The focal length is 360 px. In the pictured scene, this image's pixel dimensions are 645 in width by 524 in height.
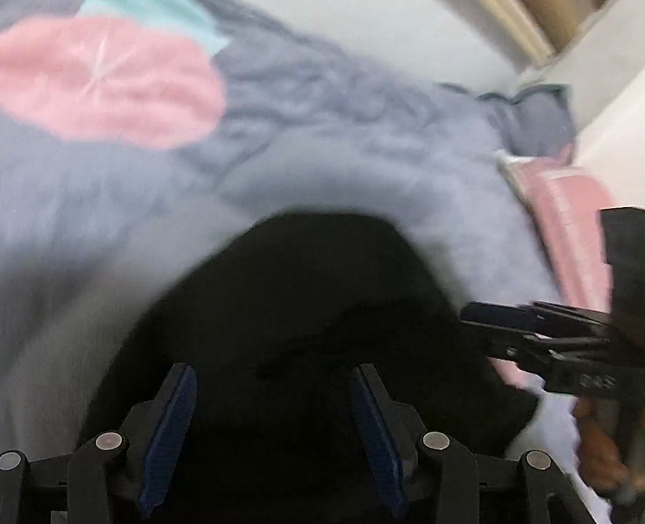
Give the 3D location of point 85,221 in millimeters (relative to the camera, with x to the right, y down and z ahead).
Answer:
(-133, -24, 170)

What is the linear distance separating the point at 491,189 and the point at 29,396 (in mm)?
610

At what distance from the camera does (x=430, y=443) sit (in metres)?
0.08

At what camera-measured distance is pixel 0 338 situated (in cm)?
11.6

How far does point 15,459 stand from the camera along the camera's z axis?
5.1cm

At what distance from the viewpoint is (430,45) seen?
538 millimetres

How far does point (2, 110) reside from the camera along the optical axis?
0.15m

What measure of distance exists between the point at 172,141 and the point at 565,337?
292 mm

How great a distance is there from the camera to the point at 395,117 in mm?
442

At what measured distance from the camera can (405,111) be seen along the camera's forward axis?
46.1 cm

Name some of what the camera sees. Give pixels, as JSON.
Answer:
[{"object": "black garment", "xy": [313, 287]}]

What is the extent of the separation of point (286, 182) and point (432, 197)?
197 millimetres

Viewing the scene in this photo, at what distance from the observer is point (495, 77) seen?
2.161 feet

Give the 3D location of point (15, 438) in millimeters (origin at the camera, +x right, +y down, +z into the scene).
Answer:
(-134, 79, 101)

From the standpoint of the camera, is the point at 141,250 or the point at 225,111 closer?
the point at 141,250

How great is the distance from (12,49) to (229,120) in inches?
8.25

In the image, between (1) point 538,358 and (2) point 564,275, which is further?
(2) point 564,275

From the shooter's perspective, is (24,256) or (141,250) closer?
(24,256)
